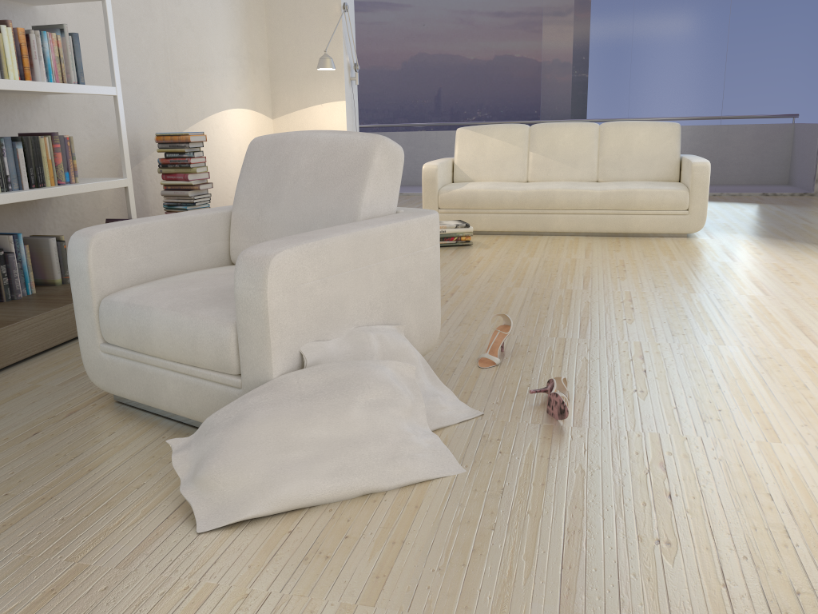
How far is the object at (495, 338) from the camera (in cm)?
269.7
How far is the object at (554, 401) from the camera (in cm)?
222.5
